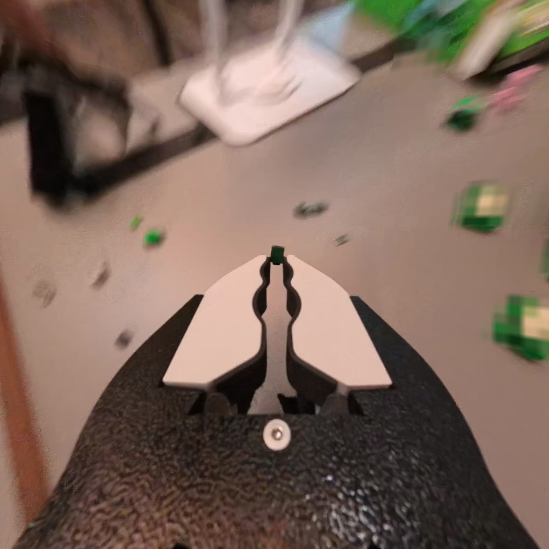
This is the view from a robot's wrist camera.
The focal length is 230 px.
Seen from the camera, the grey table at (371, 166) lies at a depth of 11.3in.
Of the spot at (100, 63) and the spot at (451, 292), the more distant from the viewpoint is the spot at (100, 63).
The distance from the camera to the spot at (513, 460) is 6.4in.
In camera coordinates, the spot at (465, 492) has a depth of 1.7in.
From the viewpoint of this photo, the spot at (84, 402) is 7.1in away.
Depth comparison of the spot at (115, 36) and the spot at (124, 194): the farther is the spot at (115, 36).
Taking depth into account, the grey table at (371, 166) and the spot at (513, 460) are 11.7in apart.
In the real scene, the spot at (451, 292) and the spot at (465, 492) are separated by 8.6in, point to point.
